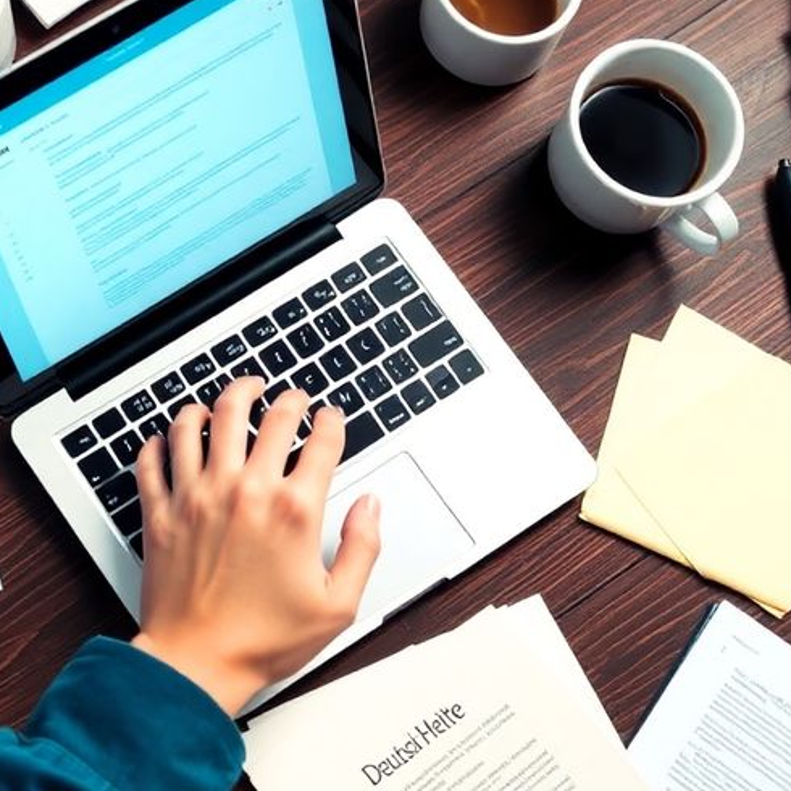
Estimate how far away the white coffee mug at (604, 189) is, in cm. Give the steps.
Endpoints: (644, 38), (644, 233)
Real span ≈ 12.5 cm
Apparent span = 233 - 38 = 195 px
Focal length ≈ 1250 px
Depth = focal length · real span / apparent span = 1250 · 12.5 / 195 = 80.1 cm
